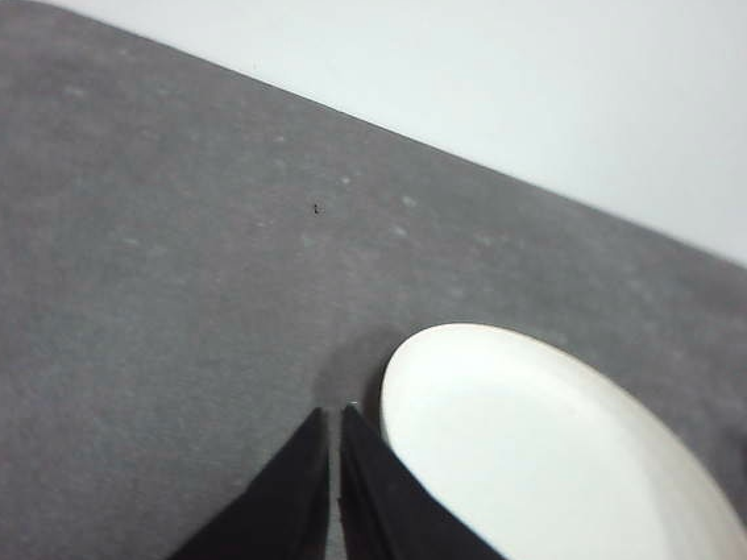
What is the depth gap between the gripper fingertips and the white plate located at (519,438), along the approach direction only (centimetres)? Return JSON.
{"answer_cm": 18.0}
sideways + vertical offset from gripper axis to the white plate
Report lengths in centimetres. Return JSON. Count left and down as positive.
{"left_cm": -10.3, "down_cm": 13.0}
